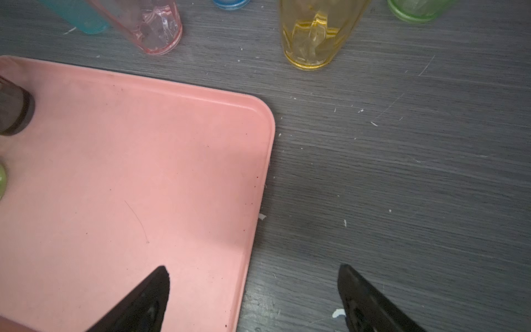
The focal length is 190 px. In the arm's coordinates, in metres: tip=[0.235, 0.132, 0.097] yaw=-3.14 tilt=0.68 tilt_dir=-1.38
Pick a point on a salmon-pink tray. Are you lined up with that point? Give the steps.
Salmon-pink tray: at (135, 163)
Going straight down, the gripper lands at: (266, 242)
Gap right in the picture ≈ -0.143 m
Gap up in the picture ≈ 0.076 m
Picture right, in the arm's axes = (cos(yaw), sin(yaw)) = (cos(-3.14), sin(-3.14)) = (-1.000, -0.002)
Picture up, in the arm's axes = (-sin(yaw), cos(yaw)) = (0.002, -1.000)
Move = gap right × picture right + gap up × picture up = -0.143 × (-1.000, -0.002) + 0.076 × (0.002, -1.000) = (0.143, -0.076) m
New position = tip + move = (0.235, 0.132) + (0.143, -0.076) = (0.378, 0.056) m
Distance to move = √(0.143² + (-0.076)²) = 0.162 m
Lined up (within 0.02 m)? 0.162 ≥ 0.02, so no
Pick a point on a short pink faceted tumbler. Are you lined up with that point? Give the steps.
Short pink faceted tumbler: at (146, 20)
Going straight down, the gripper lands at: (266, 242)
Gap right in the picture ≈ -0.114 m
Gap up in the picture ≈ 0.203 m
Picture right, in the arm's axes = (cos(yaw), sin(yaw)) = (cos(-3.14), sin(-3.14)) = (-1.000, -0.002)
Picture up, in the arm's axes = (-sin(yaw), cos(yaw)) = (0.002, -1.000)
Move = gap right × picture right + gap up × picture up = -0.114 × (-1.000, -0.002) + 0.203 × (0.002, -1.000) = (0.114, -0.203) m
New position = tip + move = (0.235, 0.132) + (0.114, -0.203) = (0.349, -0.071) m
Distance to move = √(0.114² + (-0.203)²) = 0.233 m
Lined up (within 0.02 m)? 0.233 ≥ 0.02, so no
